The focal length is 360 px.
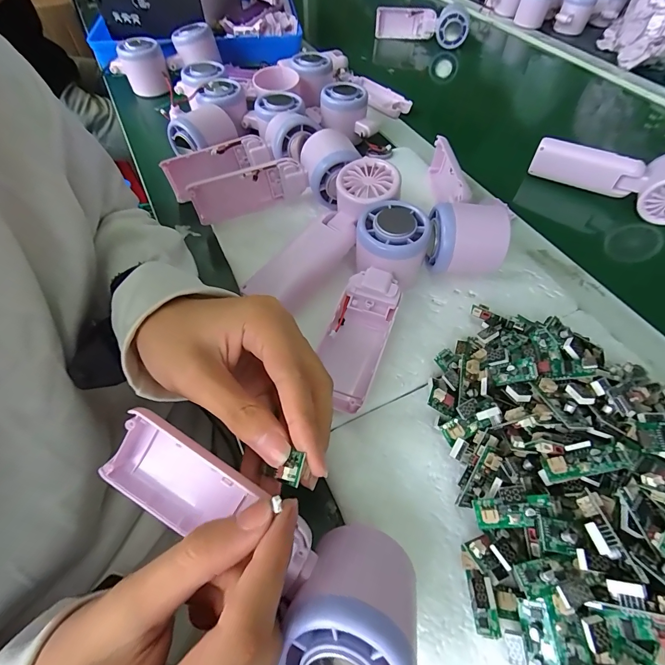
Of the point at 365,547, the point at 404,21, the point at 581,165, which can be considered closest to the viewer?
the point at 365,547

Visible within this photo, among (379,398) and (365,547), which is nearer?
(365,547)

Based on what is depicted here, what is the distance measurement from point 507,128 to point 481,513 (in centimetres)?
104.9

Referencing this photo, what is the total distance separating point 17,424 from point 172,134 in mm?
316

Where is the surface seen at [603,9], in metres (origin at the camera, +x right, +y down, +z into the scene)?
(0.513, -0.611, 0.661)

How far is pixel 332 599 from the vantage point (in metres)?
0.144

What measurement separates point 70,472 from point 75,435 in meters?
0.026

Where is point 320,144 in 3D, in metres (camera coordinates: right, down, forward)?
(-0.011, -0.186, 0.353)

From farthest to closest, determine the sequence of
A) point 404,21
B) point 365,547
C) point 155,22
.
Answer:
point 404,21 > point 155,22 > point 365,547

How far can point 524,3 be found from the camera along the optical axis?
0.671 metres

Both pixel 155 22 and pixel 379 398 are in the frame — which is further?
pixel 155 22

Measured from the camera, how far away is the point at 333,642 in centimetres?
14.0

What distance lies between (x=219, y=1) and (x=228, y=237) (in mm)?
459

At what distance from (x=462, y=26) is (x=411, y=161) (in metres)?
0.392

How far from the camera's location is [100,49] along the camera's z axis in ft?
1.686

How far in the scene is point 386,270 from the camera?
269 millimetres

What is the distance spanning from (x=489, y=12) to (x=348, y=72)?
1.408 ft

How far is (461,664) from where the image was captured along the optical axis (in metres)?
0.179

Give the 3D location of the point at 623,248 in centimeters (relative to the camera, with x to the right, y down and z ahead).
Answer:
(33.5, -9.7, 40.8)

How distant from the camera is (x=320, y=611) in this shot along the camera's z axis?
143 millimetres

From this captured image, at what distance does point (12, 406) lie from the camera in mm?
213

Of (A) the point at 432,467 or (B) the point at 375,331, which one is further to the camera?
(B) the point at 375,331

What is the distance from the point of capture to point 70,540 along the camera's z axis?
0.812 feet
